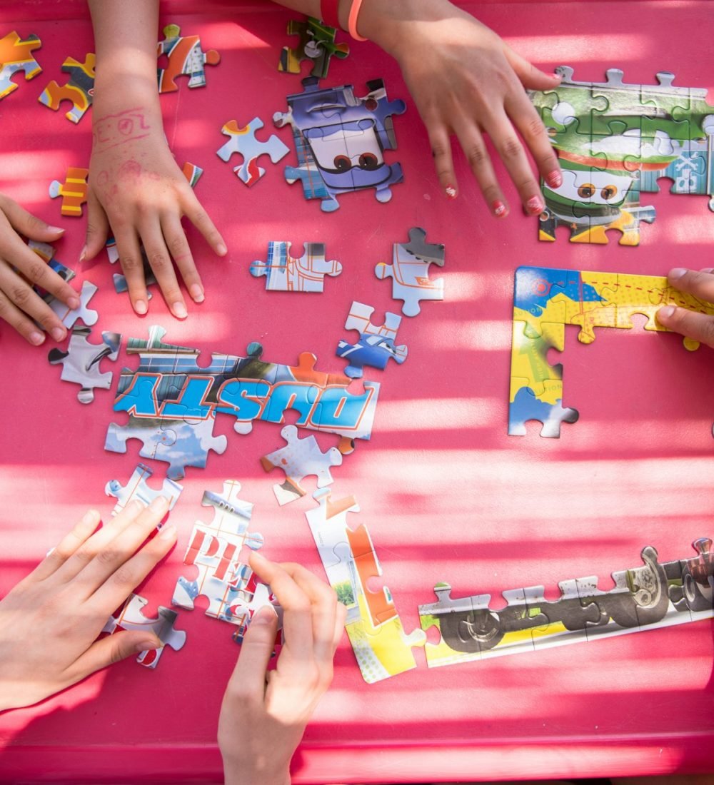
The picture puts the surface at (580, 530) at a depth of 0.658 meters.
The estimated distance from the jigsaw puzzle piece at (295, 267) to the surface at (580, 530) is 0.258 meters.
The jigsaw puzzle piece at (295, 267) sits 0.687 meters from the camera.
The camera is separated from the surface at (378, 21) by 0.683 meters.
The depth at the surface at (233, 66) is 0.720 meters.
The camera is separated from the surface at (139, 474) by 0.661 meters.
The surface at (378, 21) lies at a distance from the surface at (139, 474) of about 0.344 meters.
